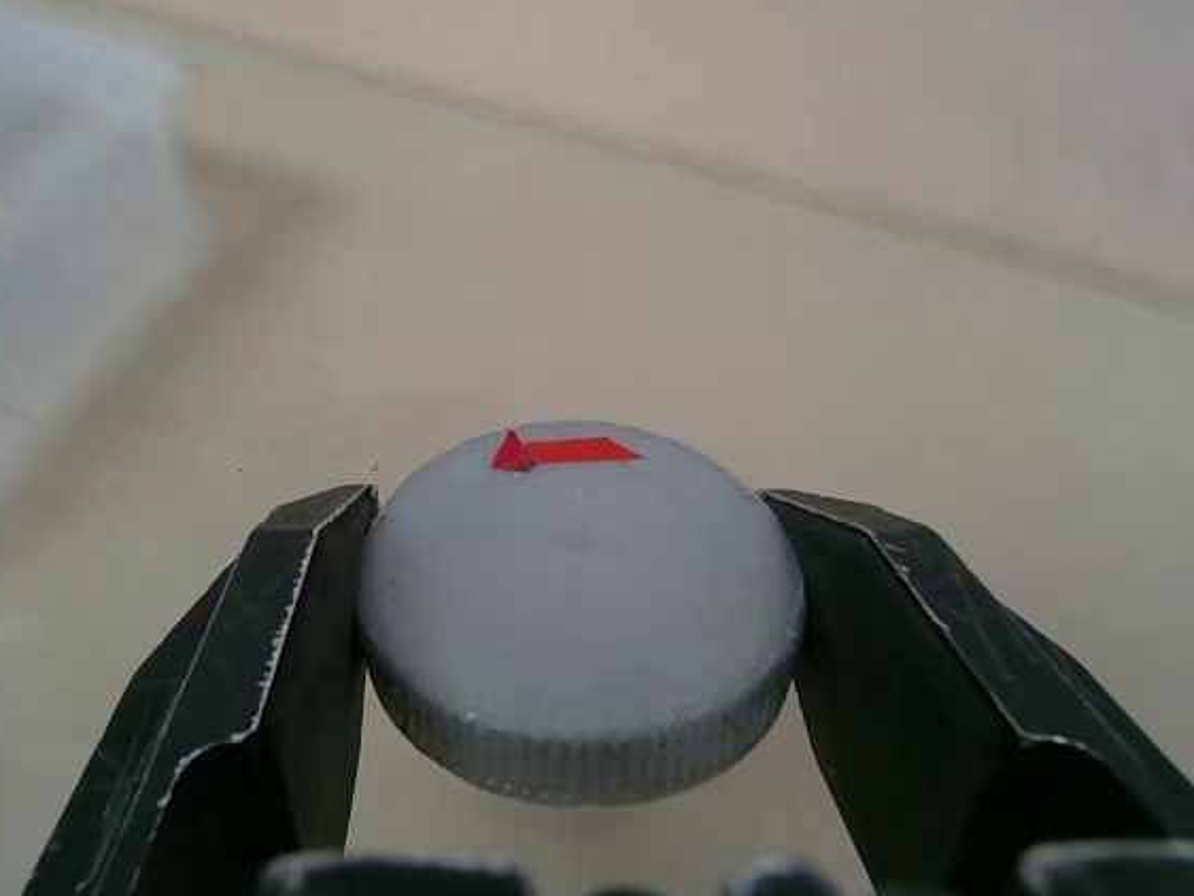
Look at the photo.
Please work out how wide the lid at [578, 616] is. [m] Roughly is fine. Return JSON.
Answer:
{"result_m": 0.04}
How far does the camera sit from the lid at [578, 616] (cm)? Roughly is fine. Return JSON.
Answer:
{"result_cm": 8}
